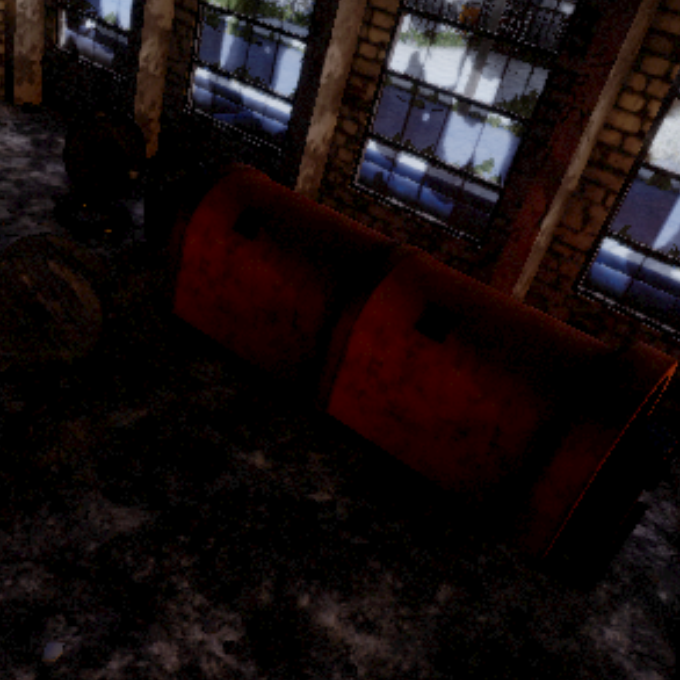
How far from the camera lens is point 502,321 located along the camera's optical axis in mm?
8974

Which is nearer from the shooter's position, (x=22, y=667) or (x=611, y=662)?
(x=22, y=667)

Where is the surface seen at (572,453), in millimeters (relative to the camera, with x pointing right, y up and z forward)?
(2382, -1226, 8037)

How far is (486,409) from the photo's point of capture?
8.66m

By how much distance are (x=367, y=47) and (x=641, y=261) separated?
36.2ft

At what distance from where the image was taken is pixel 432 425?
910 cm

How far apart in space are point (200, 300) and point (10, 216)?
4.65m

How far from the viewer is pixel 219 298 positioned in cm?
1058

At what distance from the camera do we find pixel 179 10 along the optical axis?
15.6 metres

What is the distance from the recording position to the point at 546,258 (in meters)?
12.7

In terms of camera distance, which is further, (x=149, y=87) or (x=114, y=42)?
(x=114, y=42)

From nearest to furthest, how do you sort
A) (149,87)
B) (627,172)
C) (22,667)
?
1. (22,667)
2. (627,172)
3. (149,87)

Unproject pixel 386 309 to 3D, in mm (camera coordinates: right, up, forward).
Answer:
(518, 332, 9289)

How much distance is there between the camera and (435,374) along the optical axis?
8937 mm

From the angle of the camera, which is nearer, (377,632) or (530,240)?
(377,632)

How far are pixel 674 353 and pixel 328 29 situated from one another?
24.8ft

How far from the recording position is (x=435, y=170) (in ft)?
78.6

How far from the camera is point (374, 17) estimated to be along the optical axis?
13296 millimetres

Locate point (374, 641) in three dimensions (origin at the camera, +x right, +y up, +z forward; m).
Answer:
(0.32, -2.97, 7.11)

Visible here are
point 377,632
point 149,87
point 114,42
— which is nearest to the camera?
point 377,632

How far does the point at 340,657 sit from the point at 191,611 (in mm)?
1496

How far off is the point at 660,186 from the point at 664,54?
1931 cm

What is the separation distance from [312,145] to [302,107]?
26.4 inches
